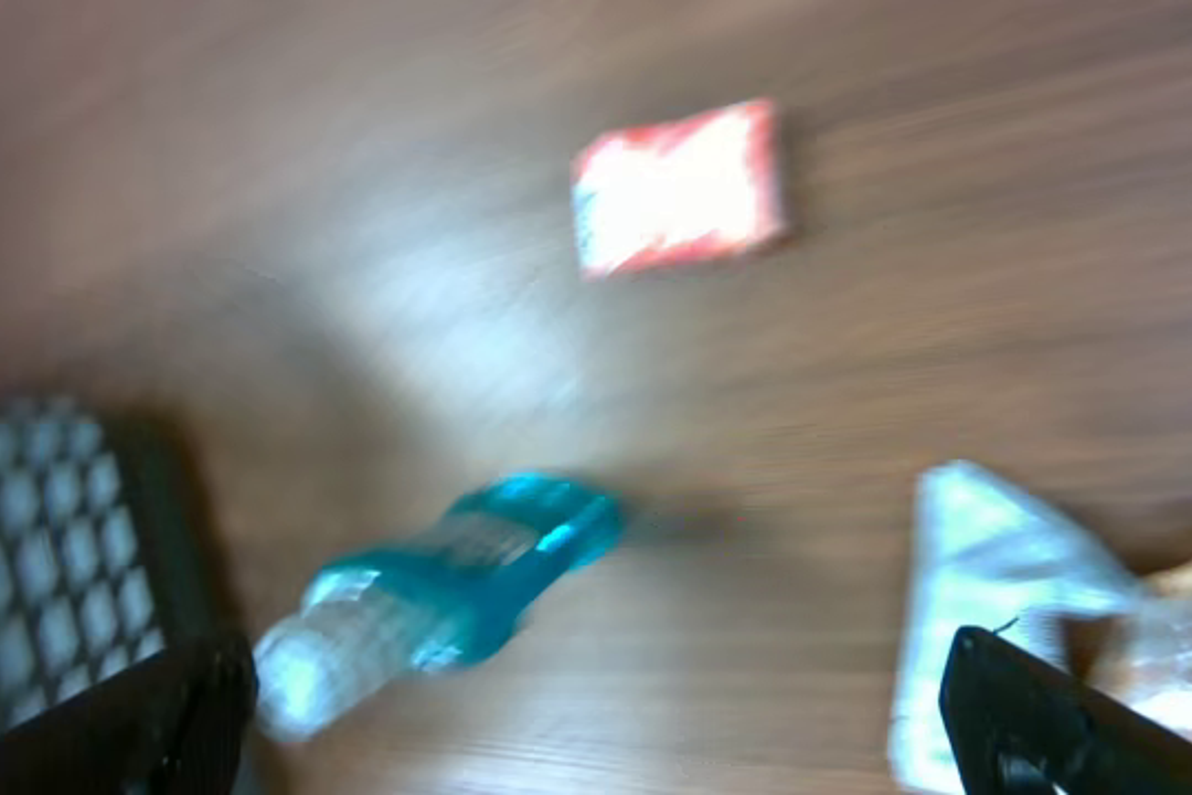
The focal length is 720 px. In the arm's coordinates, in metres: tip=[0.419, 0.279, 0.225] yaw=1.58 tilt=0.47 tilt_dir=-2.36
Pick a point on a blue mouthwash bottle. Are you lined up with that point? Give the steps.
Blue mouthwash bottle: at (411, 608)
Where the gripper would land: (777, 425)
Error right in the picture ≈ -0.097 m
Error up in the picture ≈ -0.045 m
Picture right, in the arm's axes = (cos(yaw), sin(yaw)) = (cos(1.58), sin(1.58)) = (-0.009, 1.000)
Picture up, in the arm's axes = (-sin(yaw), cos(yaw)) = (-1.000, -0.009)
Move = error right * picture right + error up * picture up = -0.097 * (-0.009, 1.000) + (-0.045) * (-1.000, -0.009) = (0.046, -0.097) m
Target = tip + move = (0.419, 0.279) + (0.046, -0.097) = (0.465, 0.182) m
Distance to move = sqrt(0.046^2 + (-0.097)^2) = 0.107 m
Lined up (within 0.02 m)? 0.107 >= 0.02, so no
